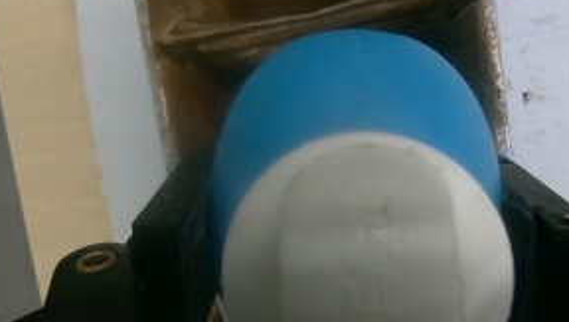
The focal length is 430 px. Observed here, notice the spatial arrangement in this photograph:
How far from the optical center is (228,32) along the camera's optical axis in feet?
0.463

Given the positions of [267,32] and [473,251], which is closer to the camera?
[473,251]

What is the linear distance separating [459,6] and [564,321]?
0.095 metres

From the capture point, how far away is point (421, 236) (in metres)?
0.061

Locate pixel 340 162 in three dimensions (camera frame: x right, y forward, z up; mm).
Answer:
(9, 66, 0)

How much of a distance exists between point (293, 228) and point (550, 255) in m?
0.046

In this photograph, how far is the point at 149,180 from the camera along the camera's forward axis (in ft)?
1.071

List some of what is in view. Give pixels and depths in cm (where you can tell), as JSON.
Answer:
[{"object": "blue bottle", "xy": [356, 119]}, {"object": "blue cardboard box", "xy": [178, 30], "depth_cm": 14.3}, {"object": "white cap", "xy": [370, 257], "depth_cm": 6.1}]

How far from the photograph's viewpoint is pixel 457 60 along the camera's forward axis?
0.136 m

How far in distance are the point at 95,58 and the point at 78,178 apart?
0.316ft

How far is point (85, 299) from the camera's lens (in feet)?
0.209

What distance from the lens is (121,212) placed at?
33.5 cm

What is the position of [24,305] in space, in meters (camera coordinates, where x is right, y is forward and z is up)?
(-0.667, 1.133, -0.370)

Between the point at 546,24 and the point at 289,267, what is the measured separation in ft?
0.938

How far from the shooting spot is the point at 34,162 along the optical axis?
35.4cm

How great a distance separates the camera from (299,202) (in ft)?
0.209

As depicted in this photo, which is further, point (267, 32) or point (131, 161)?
point (131, 161)

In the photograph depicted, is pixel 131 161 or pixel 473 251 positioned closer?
pixel 473 251
